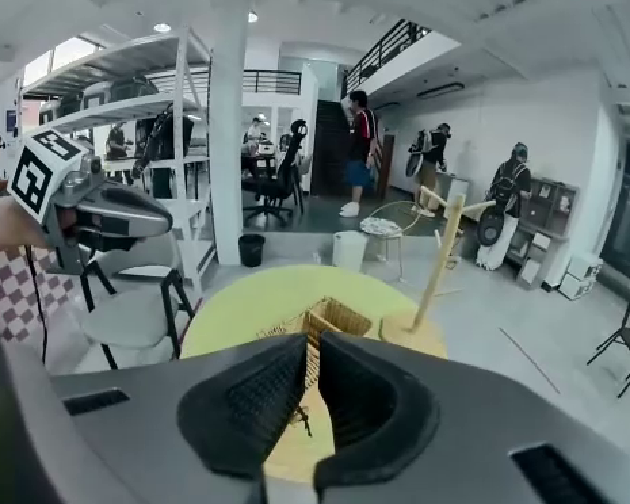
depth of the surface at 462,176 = 2986 millimeters.
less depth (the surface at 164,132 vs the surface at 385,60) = The surface at 164,132.
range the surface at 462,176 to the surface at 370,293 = 3680 millimeters.
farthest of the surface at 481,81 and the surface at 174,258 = The surface at 481,81.
